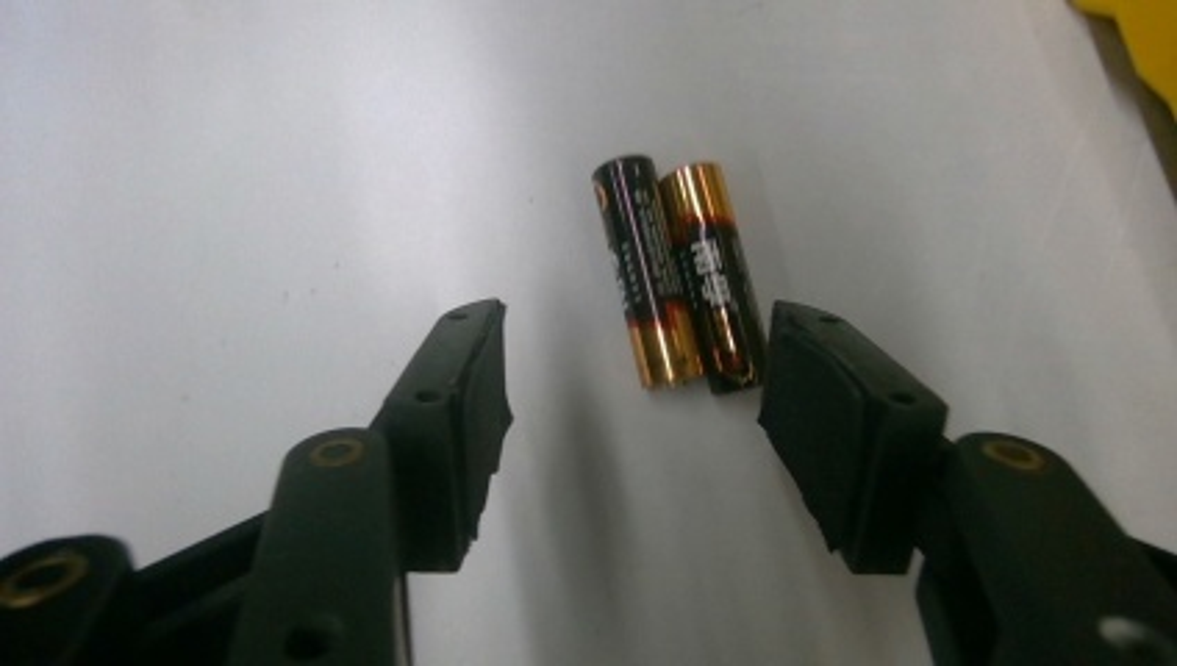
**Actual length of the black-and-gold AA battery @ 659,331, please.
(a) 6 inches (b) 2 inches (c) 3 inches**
(b)

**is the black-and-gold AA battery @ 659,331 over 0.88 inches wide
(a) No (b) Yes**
(a)

